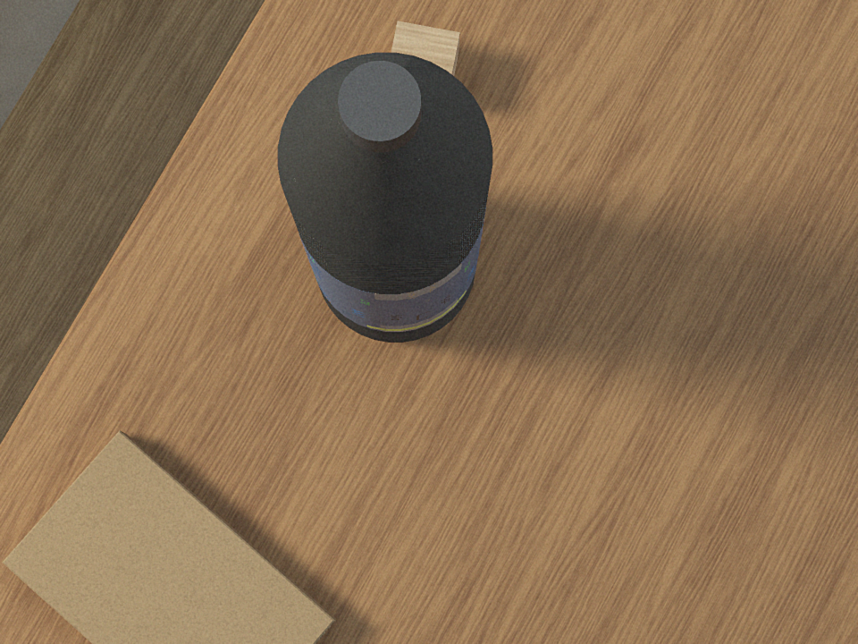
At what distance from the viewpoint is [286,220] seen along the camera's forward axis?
0.90 meters

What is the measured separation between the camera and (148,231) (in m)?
0.90

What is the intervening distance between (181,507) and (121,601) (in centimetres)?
5.7

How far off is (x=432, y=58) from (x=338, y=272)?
207 millimetres

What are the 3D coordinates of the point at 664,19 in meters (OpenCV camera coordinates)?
(0.132, -0.170, 0.916)

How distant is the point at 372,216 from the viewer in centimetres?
63.6

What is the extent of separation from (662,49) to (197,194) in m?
0.27

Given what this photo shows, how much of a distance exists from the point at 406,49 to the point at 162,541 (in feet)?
0.95

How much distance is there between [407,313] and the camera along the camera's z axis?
79.3 centimetres

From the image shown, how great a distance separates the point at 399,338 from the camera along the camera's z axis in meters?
0.87

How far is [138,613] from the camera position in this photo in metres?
0.84

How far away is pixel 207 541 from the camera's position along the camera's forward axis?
2.792 feet

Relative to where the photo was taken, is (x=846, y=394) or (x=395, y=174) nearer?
(x=395, y=174)

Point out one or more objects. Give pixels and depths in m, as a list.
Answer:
- bottle (388, 190): 0.624 m

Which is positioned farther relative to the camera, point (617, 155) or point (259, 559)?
point (617, 155)

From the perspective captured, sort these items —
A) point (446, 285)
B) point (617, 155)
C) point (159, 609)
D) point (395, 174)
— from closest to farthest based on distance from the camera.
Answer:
point (395, 174)
point (446, 285)
point (159, 609)
point (617, 155)

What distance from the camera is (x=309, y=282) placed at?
35.16 inches

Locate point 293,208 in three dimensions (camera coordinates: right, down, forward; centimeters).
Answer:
(-5.5, -4.6, 66.0)
